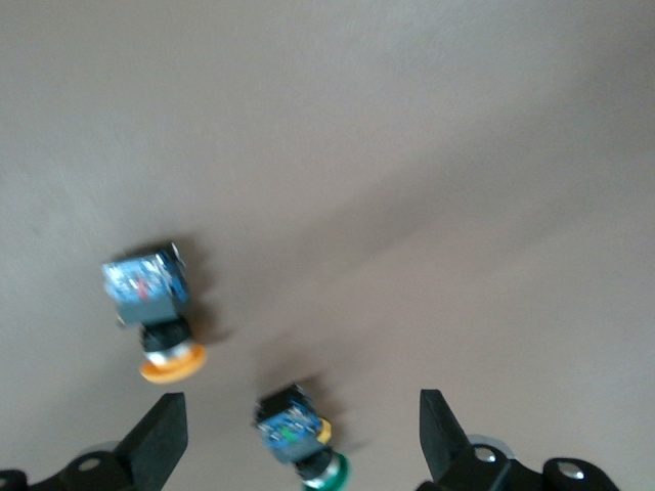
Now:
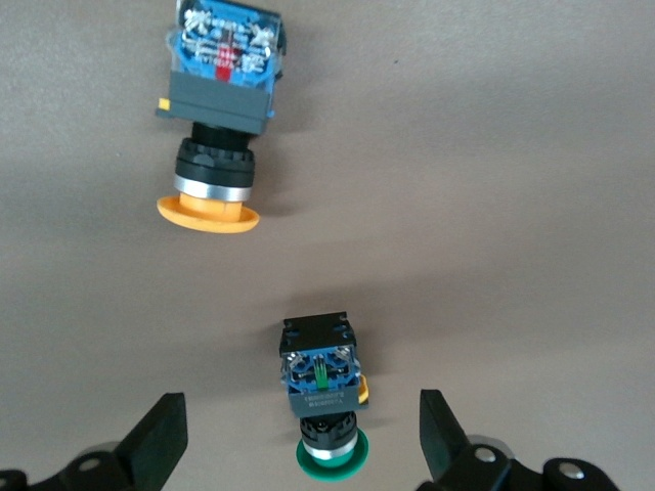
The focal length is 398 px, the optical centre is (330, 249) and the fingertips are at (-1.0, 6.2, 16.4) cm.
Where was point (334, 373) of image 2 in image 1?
[294, 429]
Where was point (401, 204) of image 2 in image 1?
[298, 303]
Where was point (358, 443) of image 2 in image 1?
[341, 466]
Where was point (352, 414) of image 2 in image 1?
[325, 450]
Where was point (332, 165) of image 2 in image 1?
[240, 298]
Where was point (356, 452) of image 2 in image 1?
[340, 474]
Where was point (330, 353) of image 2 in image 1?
[283, 417]
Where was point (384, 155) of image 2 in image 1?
[271, 280]
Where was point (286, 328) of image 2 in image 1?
[258, 408]
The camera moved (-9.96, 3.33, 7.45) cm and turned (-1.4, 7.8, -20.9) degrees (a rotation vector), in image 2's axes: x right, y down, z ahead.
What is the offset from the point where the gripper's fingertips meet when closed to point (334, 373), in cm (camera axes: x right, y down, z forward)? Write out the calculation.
In image 1: (294, 429)
Lens distortion: small
With the camera's turn undone = (294, 429) rotated by (1.4, -7.8, 20.9) degrees = (178, 388)
Disparity in x = 178 - 334 = -156 px
Pixels from centre = 178 - 330 = -152 px
Depth = (focal length · move right - pixels from centre · move ahead) / disparity = (398 · (-9.96) - (-152) · 7.45) / (-156) = (-3964.08 - (-1132.4)) / (-156) = -2831.68 / (-156) = 18.2 cm
Right of the camera = (x - centre x) · depth / focal length = (334 - 330) · 18.2 / 398 = 0.2 cm
Down from the camera = (y - centre y) · depth / focal length = (373 - 249) · 18.2 / 398 = 5.7 cm
From the fingertips = (right, down, depth) - fingertips = (0.2, 5.7, 18.2) - (-1.0, 6.2, 16.4) = (1.2, -0.5, 1.8) cm
Between the fingers? no
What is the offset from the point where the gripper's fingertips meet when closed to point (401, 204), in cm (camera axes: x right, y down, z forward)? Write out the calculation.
In image 1: (298, 303)
Lens distortion: small
With the camera's turn undone = (298, 303) rotated by (1.4, -7.8, 20.9) degrees = (228, 269)
Disparity in x = 228 - 401 = -173 px
Pixels from centre = 228 - 330 = -102 px
Depth = (focal length · move right - pixels from centre · move ahead) / disparity = (398 · (-9.96) - (-102) · 7.45) / (-173) = (-3964.08 - (-759.9)) / (-173) = -3204.18 / (-173) = 18.5 cm
Right of the camera = (x - centre x) · depth / focal length = (401 - 330) · 18.5 / 398 = 3.3 cm
Down from the camera = (y - centre y) · depth / focal length = (204 - 249) · 18.5 / 398 = -2.1 cm
From the fingertips = (right, down, depth) - fingertips = (3.3, -2.1, 18.5) - (-1.0, 6.2, 16.4) = (4.3, -8.3, 2.1) cm
Between the fingers? no
